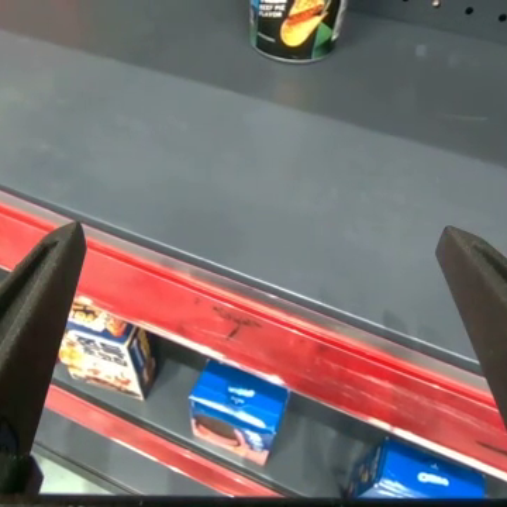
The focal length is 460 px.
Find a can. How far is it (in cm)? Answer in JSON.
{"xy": [295, 26], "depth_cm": 31.0}
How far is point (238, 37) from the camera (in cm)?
33.6
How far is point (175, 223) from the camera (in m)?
0.234
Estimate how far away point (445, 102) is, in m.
0.294
